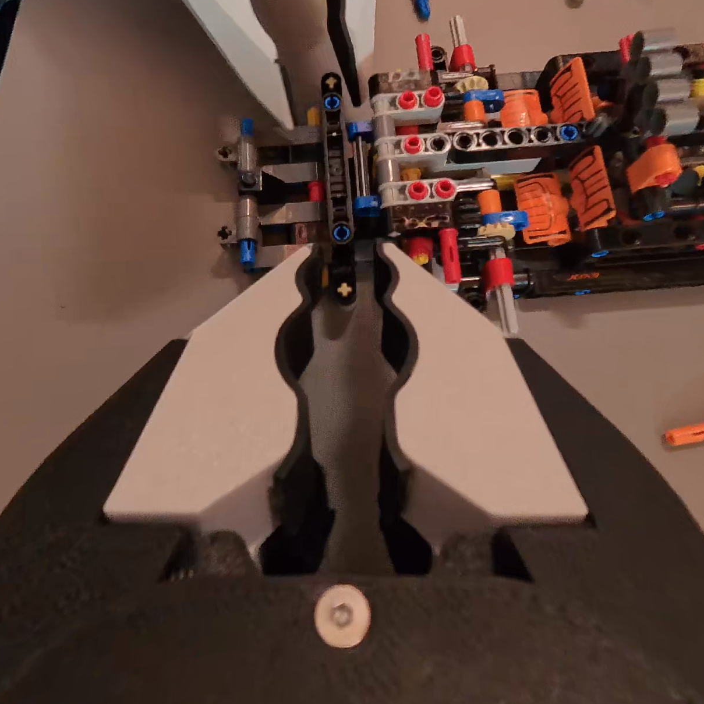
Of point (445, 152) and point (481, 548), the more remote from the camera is point (445, 152).
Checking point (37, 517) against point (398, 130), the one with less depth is point (37, 517).
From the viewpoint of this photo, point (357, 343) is 163mm away.
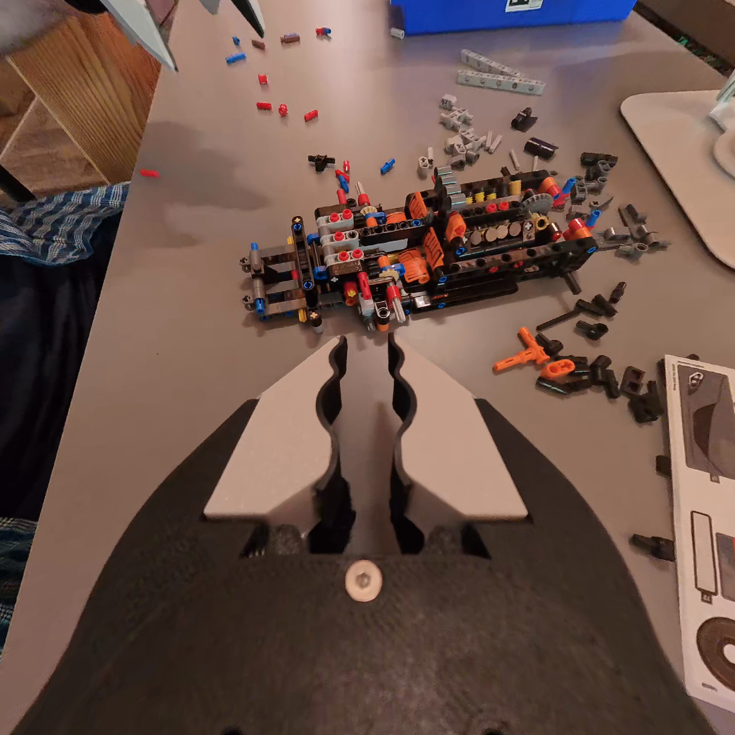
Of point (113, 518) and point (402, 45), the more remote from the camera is point (402, 45).
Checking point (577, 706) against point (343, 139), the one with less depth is point (577, 706).
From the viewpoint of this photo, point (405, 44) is 369mm away.
